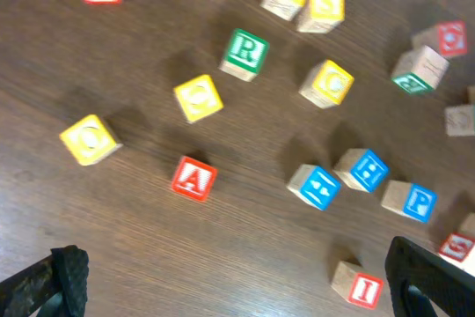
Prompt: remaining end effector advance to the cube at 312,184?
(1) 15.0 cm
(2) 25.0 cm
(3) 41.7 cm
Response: 1

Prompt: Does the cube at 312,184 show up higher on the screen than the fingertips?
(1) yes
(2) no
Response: 1

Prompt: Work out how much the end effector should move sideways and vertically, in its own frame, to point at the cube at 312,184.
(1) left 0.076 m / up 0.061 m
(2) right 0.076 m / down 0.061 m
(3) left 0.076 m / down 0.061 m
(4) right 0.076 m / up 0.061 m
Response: 2

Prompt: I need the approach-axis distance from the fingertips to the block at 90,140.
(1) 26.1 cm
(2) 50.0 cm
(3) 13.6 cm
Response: 3

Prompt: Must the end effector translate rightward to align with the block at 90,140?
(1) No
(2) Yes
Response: 1

